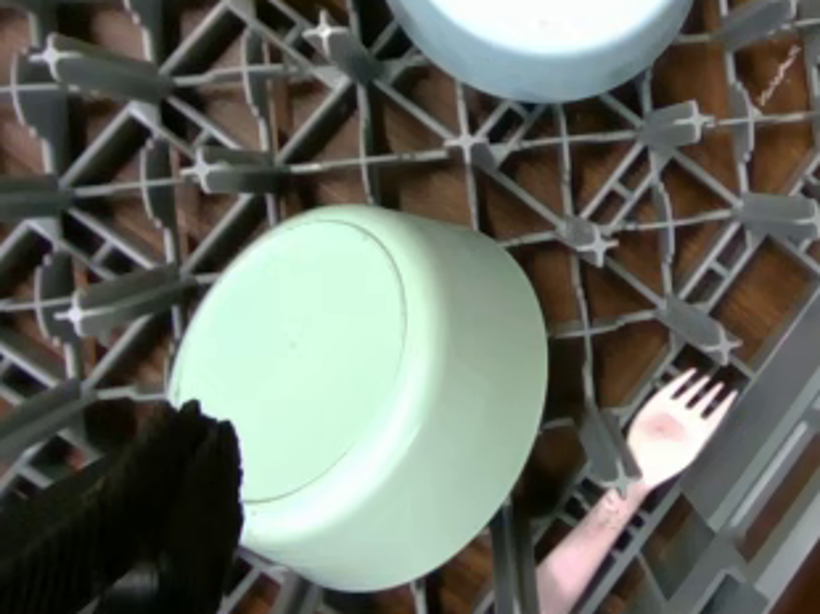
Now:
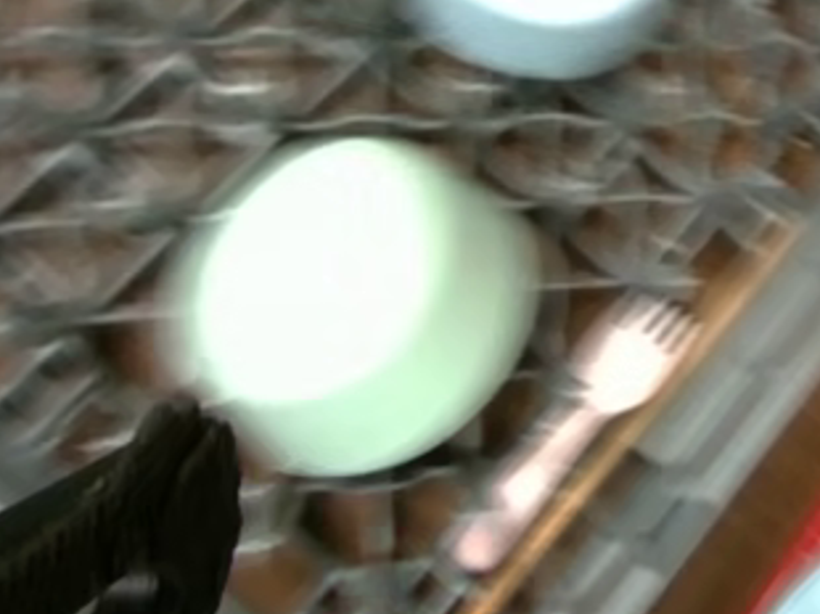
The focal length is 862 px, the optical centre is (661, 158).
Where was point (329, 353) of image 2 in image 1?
[311, 480]
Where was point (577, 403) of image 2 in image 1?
[614, 468]
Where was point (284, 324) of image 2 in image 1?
[262, 442]
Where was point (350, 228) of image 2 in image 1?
[327, 325]
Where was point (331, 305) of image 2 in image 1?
[311, 421]
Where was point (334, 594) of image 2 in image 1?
out of view
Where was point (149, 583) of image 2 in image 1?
on the gripper
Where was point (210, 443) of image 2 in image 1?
on the gripper
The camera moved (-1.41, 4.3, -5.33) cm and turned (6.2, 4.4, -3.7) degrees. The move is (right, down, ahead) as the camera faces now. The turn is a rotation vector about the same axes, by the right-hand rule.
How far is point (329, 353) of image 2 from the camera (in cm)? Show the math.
Same point in image 1: (311, 480)
Lens distortion: small
Corrected for the turn = (311, 480) rotated by (-6.2, -4.4, 3.7) degrees = (187, 578)
Parallax in y = 578 - 353 = 225 px
Pixels from centre = 578 - 158 = 420 px
Depth = (focal length · move down - pixels from centre · move ahead) / parallax = (862 · 4.3 - 420 · (-5.33)) / 225 = (3706.6 - (-2238.6)) / 225 = 5945.2 / 225 = 26.4 cm
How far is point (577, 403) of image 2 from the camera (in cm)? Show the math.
Same point in image 1: (614, 468)
Lens distortion: small
Corrected for the turn = (614, 468) rotated by (-6.2, -4.4, 3.7) degrees = (519, 575)
Parallax in y = 575 - 403 = 172 px
Pixels from centre = 575 - 158 = 417 px
Depth = (focal length · move down - pixels from centre · move ahead) / parallax = (862 · 4.3 - 417 · (-5.33)) / 172 = (3706.6 - (-2222.61)) / 172 = 5929.21 / 172 = 34.5 cm
